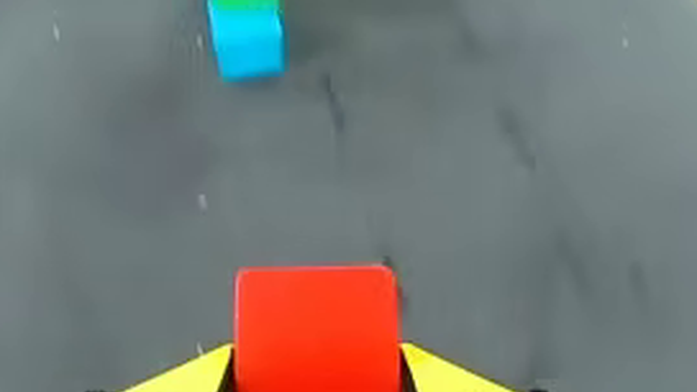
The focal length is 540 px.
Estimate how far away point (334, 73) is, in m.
0.265
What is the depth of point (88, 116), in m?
0.244
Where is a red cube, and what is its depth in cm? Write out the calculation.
Pixel: (316, 329)
Endpoints: (233, 349), (397, 344)
Apparent span = √((397 − 233)² + (349 − 344)²) = 164 px
Physical span ≈ 2.9 cm
Distance from the camera = focal length × physical span / apparent span = 540 × 2.9 / 164 = 9.5 cm
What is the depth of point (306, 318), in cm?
9.3
